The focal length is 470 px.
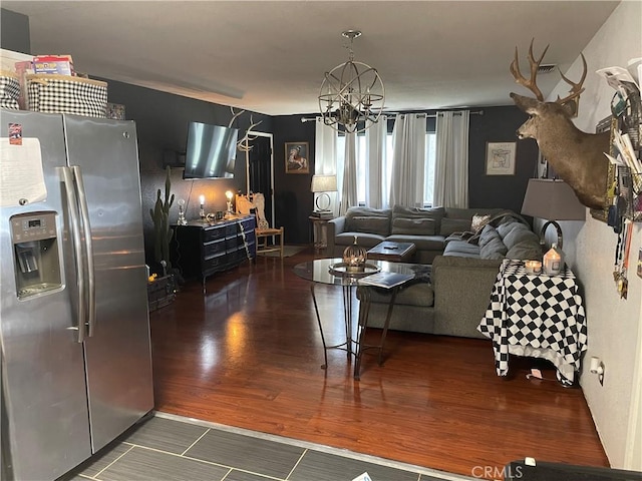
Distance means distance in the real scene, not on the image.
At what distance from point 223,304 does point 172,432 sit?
8.19ft

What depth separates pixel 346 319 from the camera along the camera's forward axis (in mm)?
3721

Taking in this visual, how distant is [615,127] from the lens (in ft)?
7.47

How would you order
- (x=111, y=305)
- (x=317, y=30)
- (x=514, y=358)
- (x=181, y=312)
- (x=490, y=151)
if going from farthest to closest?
(x=490, y=151)
(x=181, y=312)
(x=514, y=358)
(x=317, y=30)
(x=111, y=305)

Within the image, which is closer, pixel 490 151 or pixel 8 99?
pixel 8 99

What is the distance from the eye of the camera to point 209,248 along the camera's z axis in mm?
5863

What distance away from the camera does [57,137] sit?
6.90ft

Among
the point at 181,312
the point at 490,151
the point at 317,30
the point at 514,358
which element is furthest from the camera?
the point at 490,151

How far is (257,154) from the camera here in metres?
8.26

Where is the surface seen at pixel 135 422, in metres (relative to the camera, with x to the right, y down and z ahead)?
(-1.04, 1.03, 2.67)

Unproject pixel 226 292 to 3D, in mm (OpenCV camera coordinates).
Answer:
(-1126, 613, 5617)

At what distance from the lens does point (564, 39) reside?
325cm

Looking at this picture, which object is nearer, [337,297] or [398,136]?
[337,297]

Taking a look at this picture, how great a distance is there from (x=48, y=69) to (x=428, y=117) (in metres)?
6.33

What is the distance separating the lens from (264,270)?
672cm

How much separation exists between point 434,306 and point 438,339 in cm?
30

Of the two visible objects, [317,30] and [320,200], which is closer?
[317,30]

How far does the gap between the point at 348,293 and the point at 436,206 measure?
4480mm

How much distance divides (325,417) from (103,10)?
2634 millimetres

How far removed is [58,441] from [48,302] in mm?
658

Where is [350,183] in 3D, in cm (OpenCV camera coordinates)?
(51, -98, 816)

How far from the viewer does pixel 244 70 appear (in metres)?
4.27

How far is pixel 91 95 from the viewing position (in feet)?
7.64
